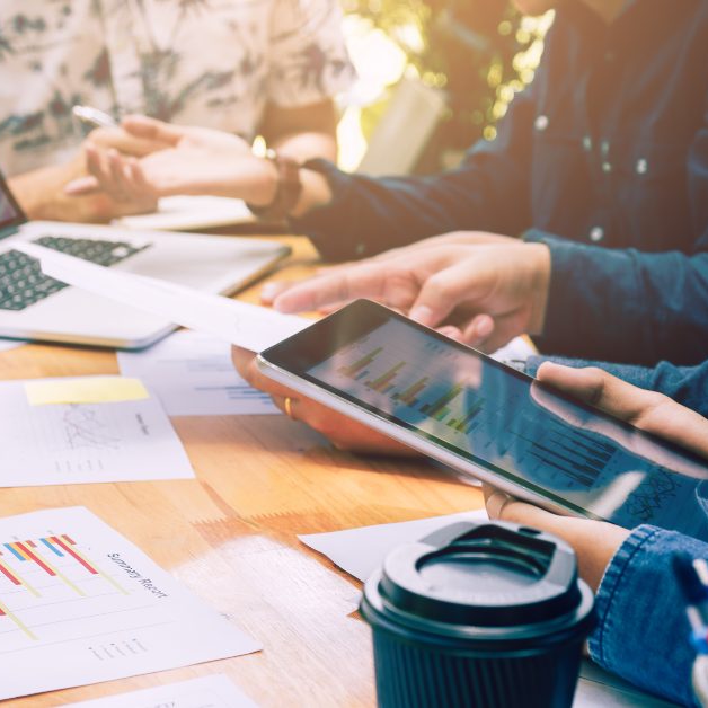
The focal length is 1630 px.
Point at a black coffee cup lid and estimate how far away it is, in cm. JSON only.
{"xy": [481, 581], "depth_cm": 61.3}
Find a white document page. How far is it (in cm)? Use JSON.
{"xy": [171, 302], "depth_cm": 94.1}
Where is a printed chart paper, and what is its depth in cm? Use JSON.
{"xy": [195, 377], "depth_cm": 104.4}
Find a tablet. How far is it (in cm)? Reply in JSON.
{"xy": [501, 423], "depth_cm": 83.7}
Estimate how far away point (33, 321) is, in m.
1.109
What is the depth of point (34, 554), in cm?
80.3
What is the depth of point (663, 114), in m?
1.351
